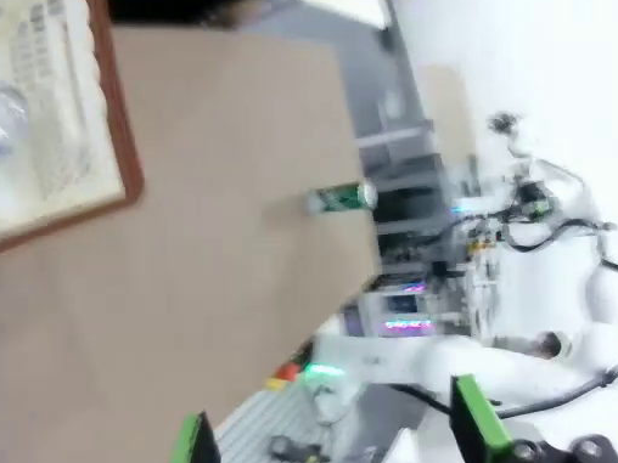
depth from camera for the point at (460,119)
Answer:
Roughly 2.87 metres.
Find the depth of the point at (436,159).
Answer:
Roughly 2.93 metres.
Farther one, the point at (147,450) or the point at (466,193)?
Answer:
The point at (466,193).
Let me check the distance from the point at (526,117) to the point at (55,214).
Answer:
Roughly 4.51 metres.
Depth reading at the point at (526,117)?
Answer:
Roughly 3.94 metres.
Determine the distance from the point at (460,119) to the point at (402,276).
Answer:
Roughly 1.17 metres.
Tell me the distance from the camera to the point at (55,214).
Answer:
Roughly 0.24 metres.
